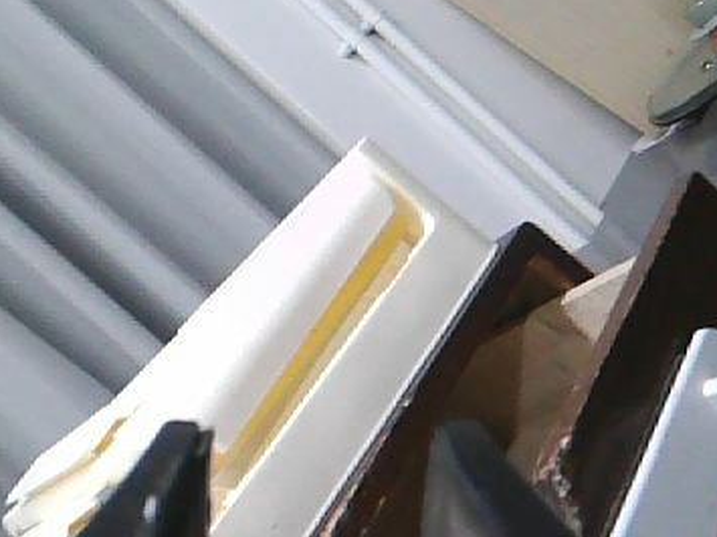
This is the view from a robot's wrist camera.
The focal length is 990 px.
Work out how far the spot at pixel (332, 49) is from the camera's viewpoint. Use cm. 112.1
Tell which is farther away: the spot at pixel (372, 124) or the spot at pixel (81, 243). spot at pixel (372, 124)
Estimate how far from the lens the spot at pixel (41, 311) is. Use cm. 85.6
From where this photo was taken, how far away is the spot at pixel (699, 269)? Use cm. 32.6
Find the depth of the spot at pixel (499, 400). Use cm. 43.6
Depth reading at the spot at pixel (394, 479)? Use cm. 34.4
